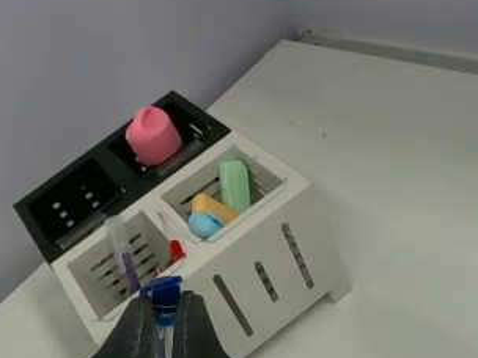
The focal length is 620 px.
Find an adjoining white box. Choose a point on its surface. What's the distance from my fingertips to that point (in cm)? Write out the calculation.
Where the fingertips would meet: pixel (170, 312), depth ~ 14.9 cm
Adjoining white box: pixel (271, 263), depth ~ 45.8 cm
Forward = object depth - fingertip depth = 45.8 - 14.9 = 30.9 cm
Right of the fingertips ~ 6.3 cm
Down from the fingertips ~ 0.3 cm
Total distance = sqrt(forward**2 + right**2 + down**2) = sqrt(30.9**2 + 6.3**2 + 0.3**2) = 31.5 cm
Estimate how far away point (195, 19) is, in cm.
75.9
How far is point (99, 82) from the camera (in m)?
0.71
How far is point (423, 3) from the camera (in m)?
0.68
